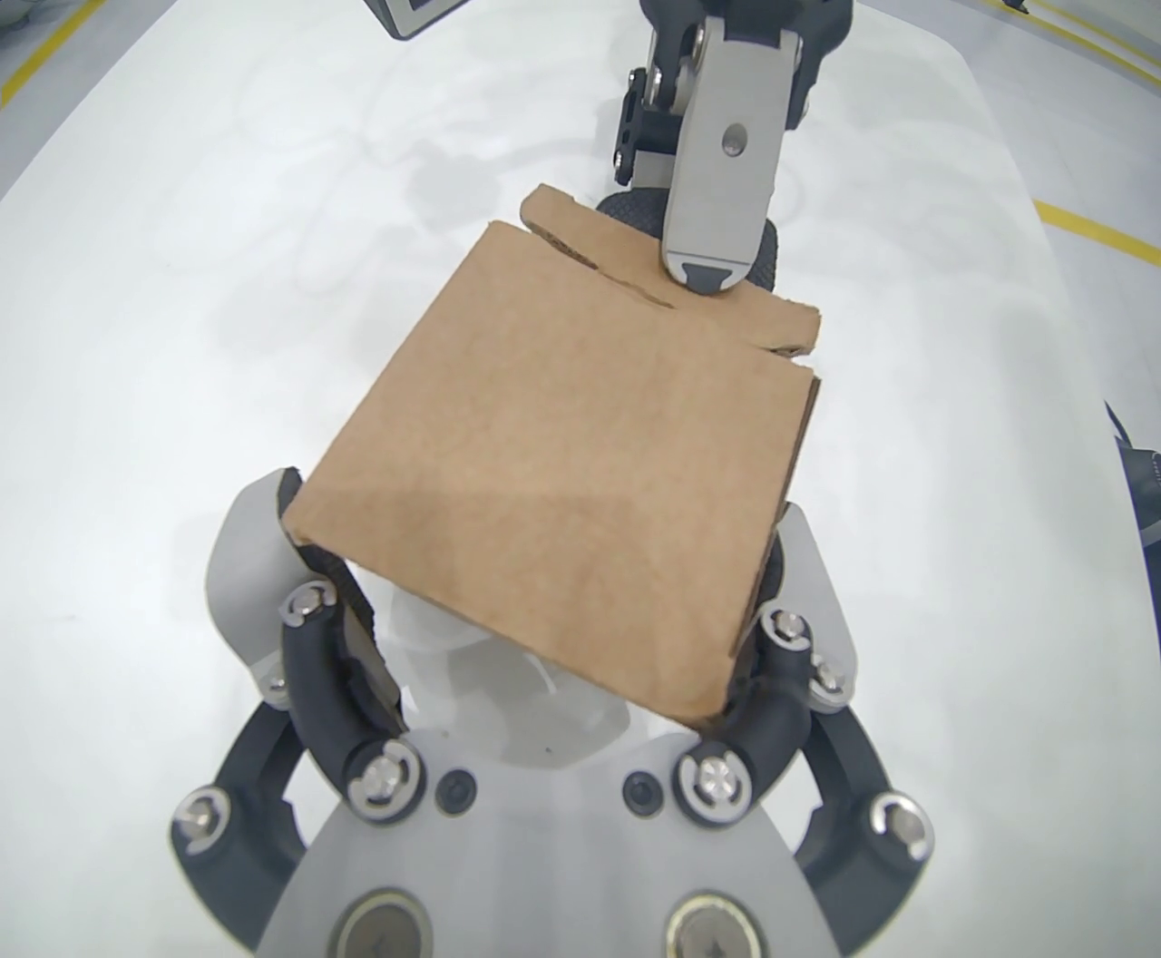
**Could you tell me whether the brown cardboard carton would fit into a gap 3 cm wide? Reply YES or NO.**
NO.

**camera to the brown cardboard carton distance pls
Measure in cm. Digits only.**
8.2

